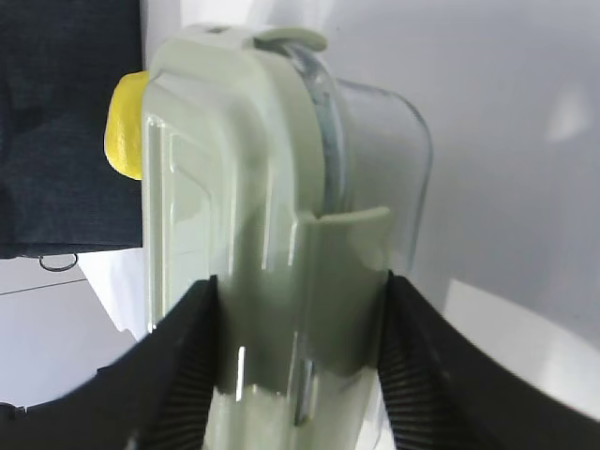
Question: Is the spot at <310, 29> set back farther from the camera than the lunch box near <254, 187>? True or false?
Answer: true

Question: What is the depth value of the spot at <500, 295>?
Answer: around 11.8 cm

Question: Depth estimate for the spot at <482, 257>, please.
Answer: around 12.2 cm

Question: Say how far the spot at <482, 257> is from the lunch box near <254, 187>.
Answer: around 6.6 cm

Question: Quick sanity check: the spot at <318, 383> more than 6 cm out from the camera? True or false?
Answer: true

